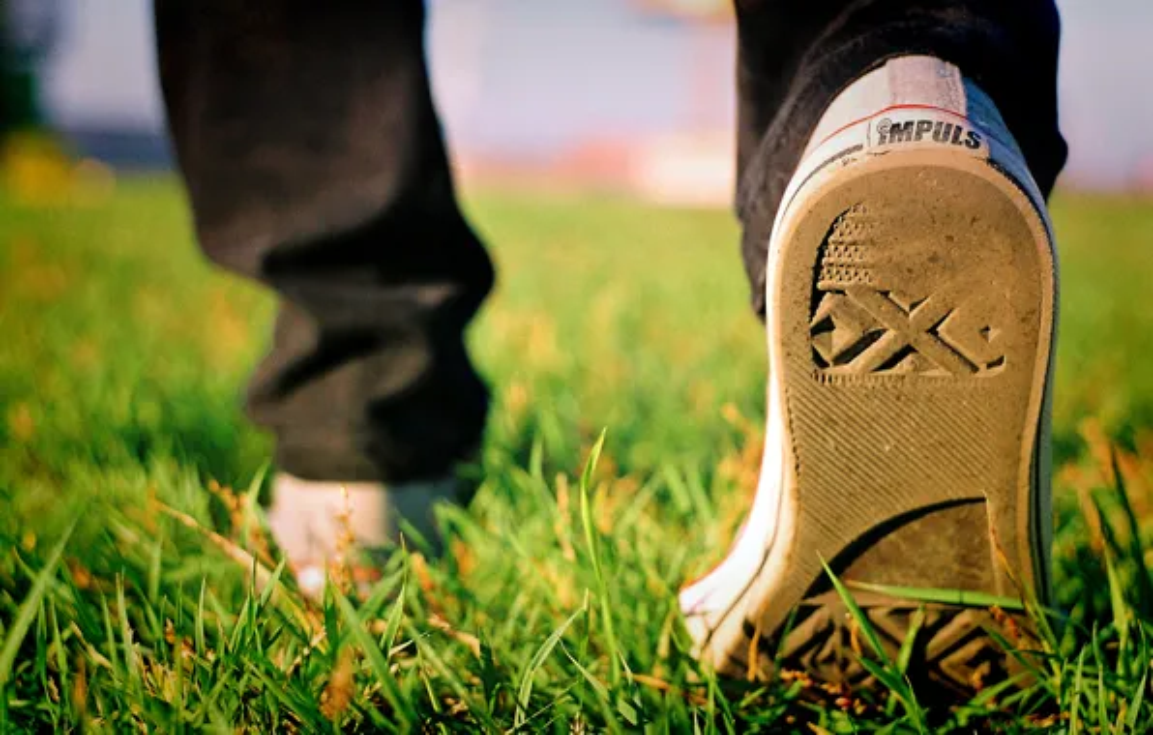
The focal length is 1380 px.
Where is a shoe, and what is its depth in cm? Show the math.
Location: (894, 393)
Edge pixels: (854, 677), (941, 62)
Span in the image = √((941 - 854)² + (677 - 62)²) = 621 px
True span ≈ 18.0 cm
Depth = focal length × true span / span in the image = 1380 × 18.0 / 621 = 40.0 cm
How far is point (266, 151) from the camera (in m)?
0.51
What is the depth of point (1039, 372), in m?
0.40
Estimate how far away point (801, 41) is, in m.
0.44
